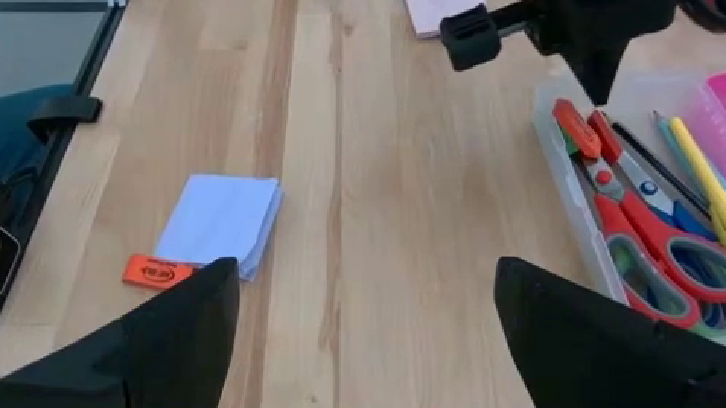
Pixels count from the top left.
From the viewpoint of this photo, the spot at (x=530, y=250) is 35.6 cm away.
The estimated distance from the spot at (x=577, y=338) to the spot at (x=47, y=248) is 36.8 cm.
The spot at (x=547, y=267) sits 35.0 cm from the camera.
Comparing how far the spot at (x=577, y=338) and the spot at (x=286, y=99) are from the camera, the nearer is the spot at (x=577, y=338).
